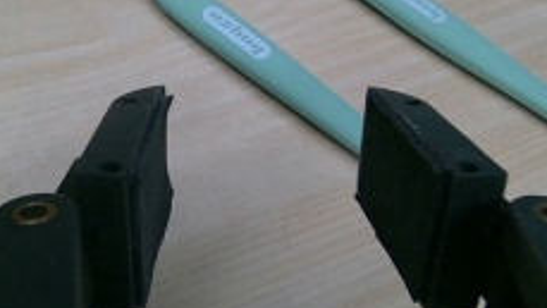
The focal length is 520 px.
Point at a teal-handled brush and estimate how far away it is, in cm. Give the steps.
Position in the image: (263, 60)
Edges: (246, 75), (271, 43)
Apparent span = sqrt((271 - 246)**2 + (75 - 43)**2) = 41 px
True span ~ 1.3 cm
Distance from the camera = focal length * true span / apparent span = 520 * 1.3 / 41 = 16.5 cm
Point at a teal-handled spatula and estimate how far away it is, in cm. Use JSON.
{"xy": [466, 48], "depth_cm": 17.7}
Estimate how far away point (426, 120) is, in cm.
9.2
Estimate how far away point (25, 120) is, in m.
0.138
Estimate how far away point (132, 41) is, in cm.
15.8
